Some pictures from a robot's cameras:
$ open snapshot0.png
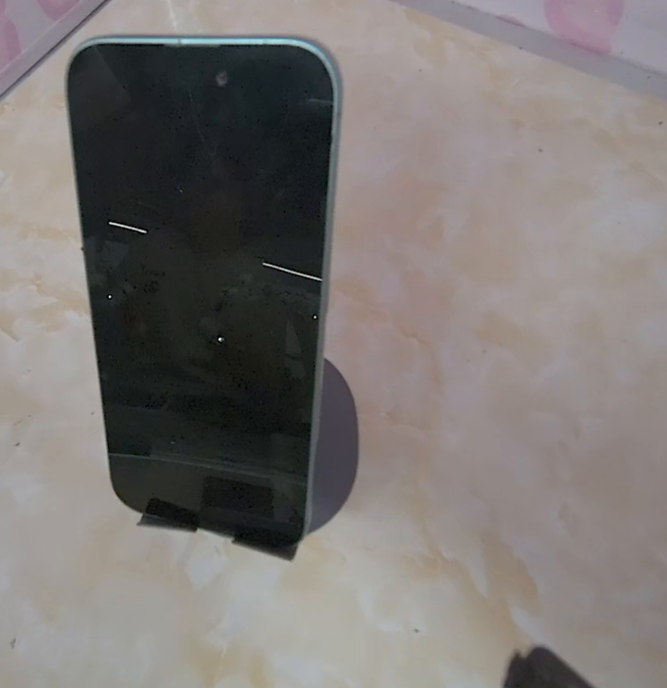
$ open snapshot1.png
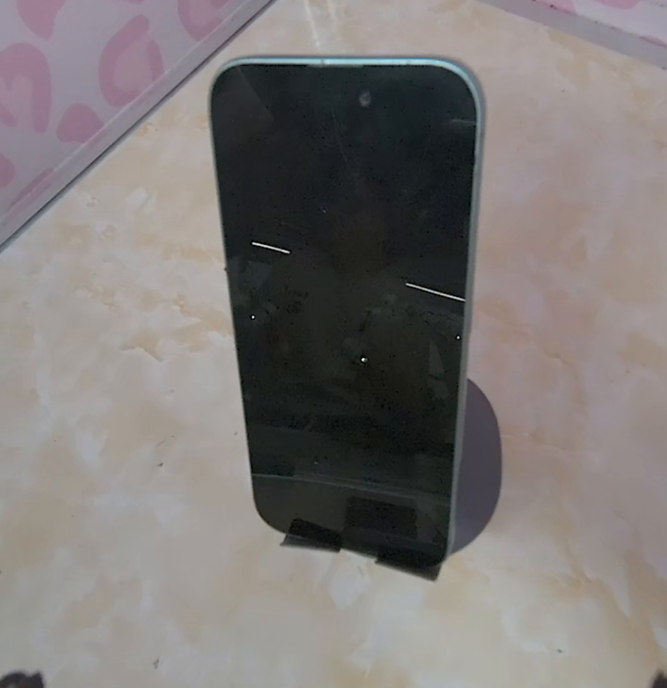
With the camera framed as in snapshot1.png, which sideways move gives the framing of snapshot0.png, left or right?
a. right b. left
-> a
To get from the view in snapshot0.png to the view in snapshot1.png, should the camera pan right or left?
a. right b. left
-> b
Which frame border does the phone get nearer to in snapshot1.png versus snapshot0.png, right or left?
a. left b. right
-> b
